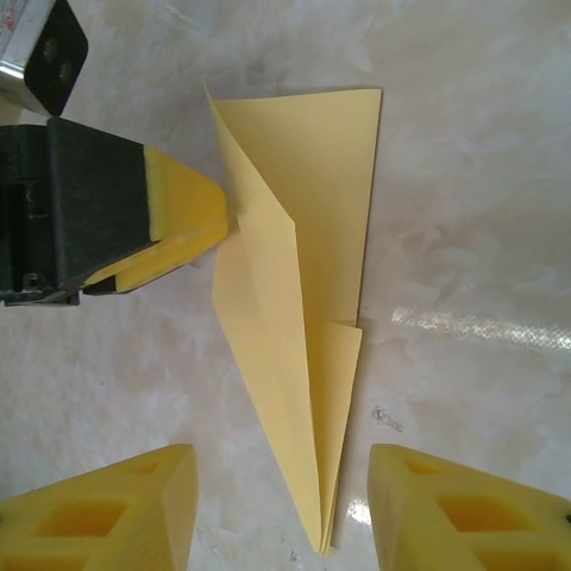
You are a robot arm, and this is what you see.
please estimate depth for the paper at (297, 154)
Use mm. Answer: 217 mm.
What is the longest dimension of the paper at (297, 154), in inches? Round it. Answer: 8 in.
